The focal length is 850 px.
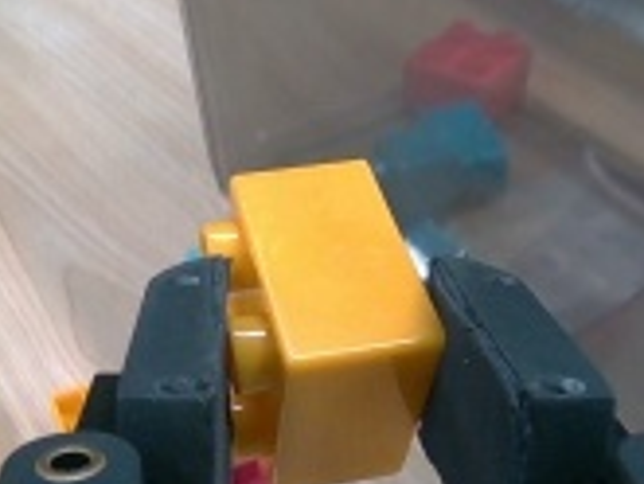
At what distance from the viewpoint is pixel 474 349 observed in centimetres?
8.7

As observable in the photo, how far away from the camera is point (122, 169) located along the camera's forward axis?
279 mm

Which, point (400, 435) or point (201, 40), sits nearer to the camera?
point (400, 435)

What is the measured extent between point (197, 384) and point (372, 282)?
1.39 inches

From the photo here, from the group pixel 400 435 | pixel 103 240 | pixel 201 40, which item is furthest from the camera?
pixel 103 240

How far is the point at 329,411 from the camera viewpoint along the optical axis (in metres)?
0.101

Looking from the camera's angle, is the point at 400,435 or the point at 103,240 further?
the point at 103,240

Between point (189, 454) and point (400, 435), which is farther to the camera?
point (400, 435)

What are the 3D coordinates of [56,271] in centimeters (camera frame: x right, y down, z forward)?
(-7.8, 0.9, 24.4)

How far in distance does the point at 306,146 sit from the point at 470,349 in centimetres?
11.8

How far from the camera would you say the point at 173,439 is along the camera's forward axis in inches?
2.95

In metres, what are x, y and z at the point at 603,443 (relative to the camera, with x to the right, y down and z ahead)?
(0.025, 0.018, 0.076)

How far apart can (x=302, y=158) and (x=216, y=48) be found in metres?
0.039

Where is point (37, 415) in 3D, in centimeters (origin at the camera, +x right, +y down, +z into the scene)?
(-7.2, 4.4, 20.8)

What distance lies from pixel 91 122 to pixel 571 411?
9.95 inches

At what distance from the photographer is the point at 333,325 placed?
0.321 feet

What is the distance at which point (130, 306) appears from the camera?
0.235 m

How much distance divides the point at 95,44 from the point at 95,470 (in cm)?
29.6

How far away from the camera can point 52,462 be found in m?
0.068

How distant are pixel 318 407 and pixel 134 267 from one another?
0.518ft

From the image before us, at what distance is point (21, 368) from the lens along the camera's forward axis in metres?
0.218

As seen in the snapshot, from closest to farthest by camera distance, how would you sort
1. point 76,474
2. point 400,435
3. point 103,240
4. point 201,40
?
point 76,474, point 400,435, point 201,40, point 103,240

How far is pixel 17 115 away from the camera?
11.86 inches
